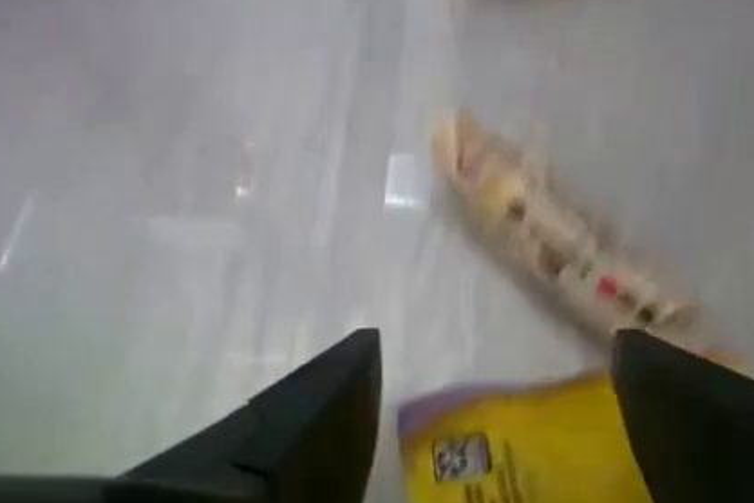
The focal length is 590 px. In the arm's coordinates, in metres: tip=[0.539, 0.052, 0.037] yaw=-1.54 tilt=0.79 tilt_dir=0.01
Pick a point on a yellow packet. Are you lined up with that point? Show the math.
Yellow packet: pixel (518, 493)
Going straight down, the gripper lands at: (490, 396)
Gap right in the picture ≈ 0.005 m
Gap up in the picture ≈ -0.020 m
Picture right, in the arm's axes = (cos(yaw), sin(yaw)) = (cos(-1.54), sin(-1.54)) = (0.031, -1.000)
Picture up, in the arm's axes = (-sin(yaw), cos(yaw)) = (1.000, 0.031)
Move = gap right * picture right + gap up * picture up = 0.005 * (0.031, -1.000) + (-0.020) * (1.000, 0.031) = (-0.020, -0.006) m
Target = tip + move = (0.539, 0.052) + (-0.020, -0.006) = (0.519, 0.046) m
Length of the move = sqrt((-0.020)^2 + (-0.006)^2) = 0.021 m
Lined up (within 0.02 m)? 0.021 >= 0.02, so no
